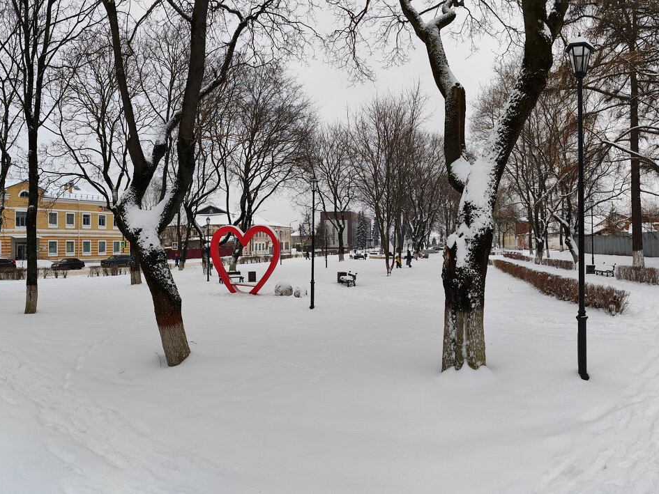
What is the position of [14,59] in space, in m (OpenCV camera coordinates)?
(-10.94, -6.52, 12.40)

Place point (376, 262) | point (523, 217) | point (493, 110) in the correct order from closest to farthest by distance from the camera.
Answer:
point (493, 110)
point (376, 262)
point (523, 217)

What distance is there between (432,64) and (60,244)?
160 ft

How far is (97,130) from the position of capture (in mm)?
16552

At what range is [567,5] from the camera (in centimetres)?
570

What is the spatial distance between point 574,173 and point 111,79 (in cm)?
2148

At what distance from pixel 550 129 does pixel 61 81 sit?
24.3 metres

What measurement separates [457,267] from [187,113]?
494cm

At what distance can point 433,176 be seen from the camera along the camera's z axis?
36.0 m

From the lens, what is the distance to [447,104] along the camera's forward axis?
601cm

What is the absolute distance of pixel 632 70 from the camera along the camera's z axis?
13121mm

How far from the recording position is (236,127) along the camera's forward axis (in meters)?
21.0

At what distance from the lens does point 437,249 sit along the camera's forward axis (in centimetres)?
7069

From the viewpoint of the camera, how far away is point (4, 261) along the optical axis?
98.8 ft

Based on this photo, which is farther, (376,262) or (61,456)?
(376,262)

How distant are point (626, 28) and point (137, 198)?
56.7ft

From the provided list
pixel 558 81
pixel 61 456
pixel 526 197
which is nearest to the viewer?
pixel 61 456

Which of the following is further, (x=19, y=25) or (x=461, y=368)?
(x=19, y=25)

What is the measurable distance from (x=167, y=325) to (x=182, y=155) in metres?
2.90

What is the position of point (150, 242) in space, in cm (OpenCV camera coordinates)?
(-293, -8, 604)

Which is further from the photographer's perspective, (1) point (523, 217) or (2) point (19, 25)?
(1) point (523, 217)

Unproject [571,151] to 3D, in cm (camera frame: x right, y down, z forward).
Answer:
(1076, -428, 1818)

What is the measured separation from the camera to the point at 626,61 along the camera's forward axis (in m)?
10.9
